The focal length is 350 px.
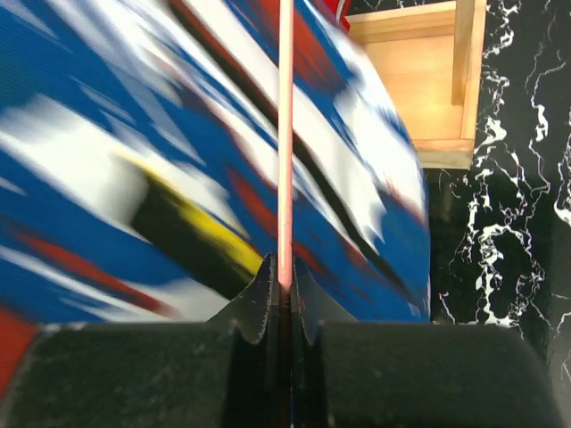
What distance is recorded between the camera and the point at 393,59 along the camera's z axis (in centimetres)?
55.0

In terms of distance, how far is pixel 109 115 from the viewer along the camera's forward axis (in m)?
0.123

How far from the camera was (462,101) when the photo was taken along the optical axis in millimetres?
478

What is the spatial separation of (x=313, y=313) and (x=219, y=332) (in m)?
0.053

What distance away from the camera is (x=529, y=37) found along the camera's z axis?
0.487 metres

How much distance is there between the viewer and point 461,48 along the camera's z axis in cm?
39.2

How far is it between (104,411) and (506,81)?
590mm

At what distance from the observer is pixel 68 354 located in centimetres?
3.2

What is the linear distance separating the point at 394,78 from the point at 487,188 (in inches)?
8.69

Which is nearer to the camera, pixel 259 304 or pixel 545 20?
pixel 259 304

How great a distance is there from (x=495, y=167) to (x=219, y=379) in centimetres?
51.0

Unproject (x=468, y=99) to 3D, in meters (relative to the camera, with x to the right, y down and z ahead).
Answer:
(0.228, -0.150, 0.440)

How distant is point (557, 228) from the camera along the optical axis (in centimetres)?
40.6

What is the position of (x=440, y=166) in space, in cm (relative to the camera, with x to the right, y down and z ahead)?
(20.6, -7.0, 47.5)

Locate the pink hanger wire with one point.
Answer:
(285, 134)

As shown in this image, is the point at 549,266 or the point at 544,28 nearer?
the point at 549,266

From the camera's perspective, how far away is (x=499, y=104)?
47.5cm
